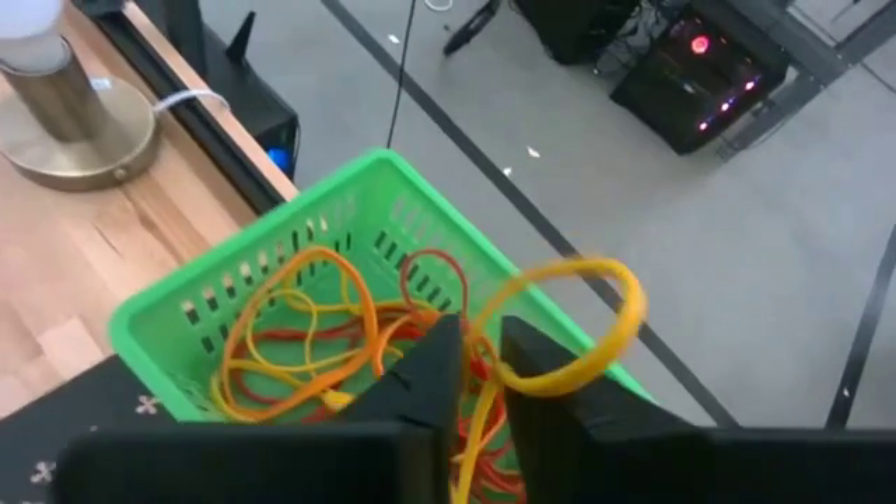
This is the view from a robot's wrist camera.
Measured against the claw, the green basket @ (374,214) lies left.
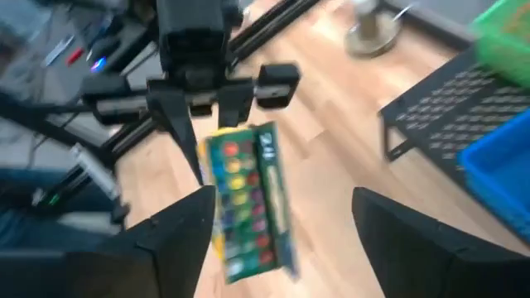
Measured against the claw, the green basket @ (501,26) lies right.
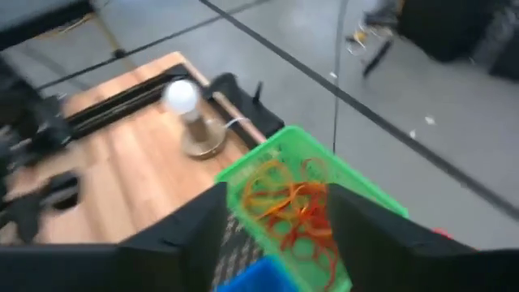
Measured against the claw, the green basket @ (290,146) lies right.
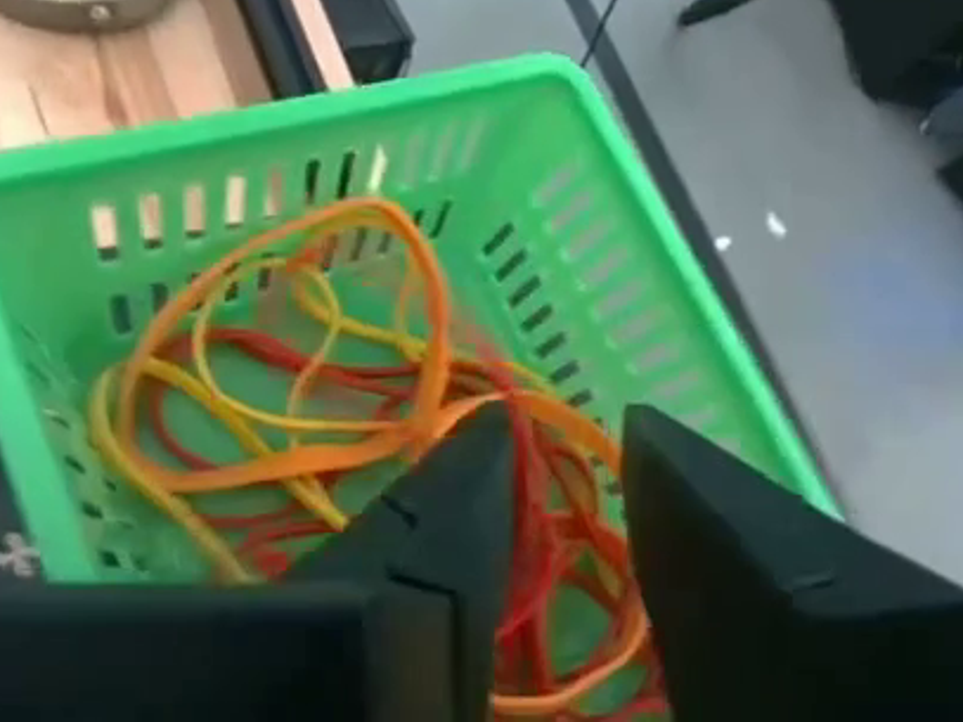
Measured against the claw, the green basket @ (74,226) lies left.
